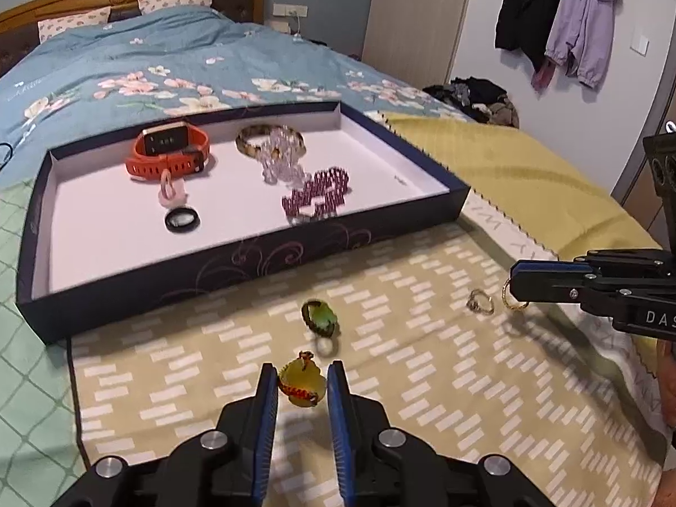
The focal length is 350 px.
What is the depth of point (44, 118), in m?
0.472
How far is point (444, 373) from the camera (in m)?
0.160
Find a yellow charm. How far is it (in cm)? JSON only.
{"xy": [301, 380], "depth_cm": 12.4}
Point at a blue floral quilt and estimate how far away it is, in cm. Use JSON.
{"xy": [170, 68], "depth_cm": 75.7}
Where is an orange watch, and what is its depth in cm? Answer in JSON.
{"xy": [170, 147], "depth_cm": 27.5}
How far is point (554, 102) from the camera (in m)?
1.155
